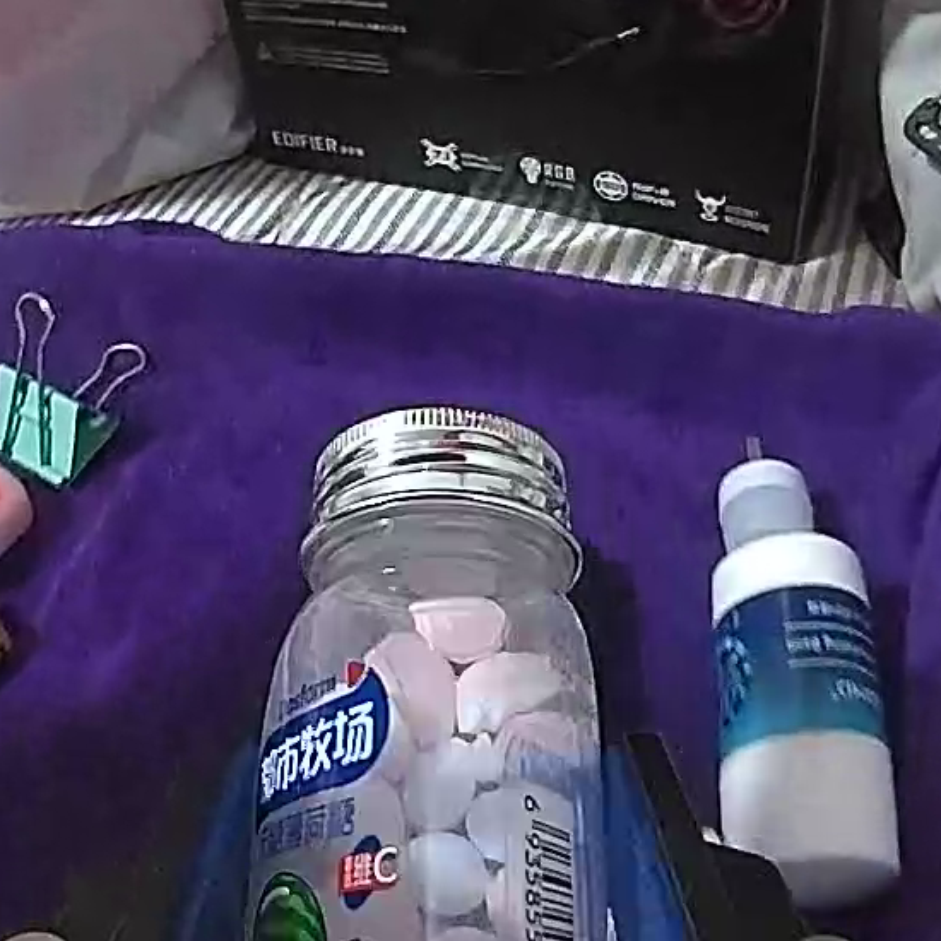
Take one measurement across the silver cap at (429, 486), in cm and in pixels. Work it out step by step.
Actual size ≈ 3.0 cm
Edges: (313, 484), (566, 489)
Size in the image = √((566 − 313)² + (489 − 484)²) = 253 px
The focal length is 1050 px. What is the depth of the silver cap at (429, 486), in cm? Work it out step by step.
Distance = focal length × actual size ÷ size in the image = 1050 × 3.0 ÷ 253 = 12.5 cm
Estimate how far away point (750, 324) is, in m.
0.27
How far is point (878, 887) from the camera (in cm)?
18.2
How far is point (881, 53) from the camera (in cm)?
28.5
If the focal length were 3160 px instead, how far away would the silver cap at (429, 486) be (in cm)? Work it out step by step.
Distance = focal length × actual size ÷ size in the image = 3160 × 3.0 ÷ 253 = 37.5 cm
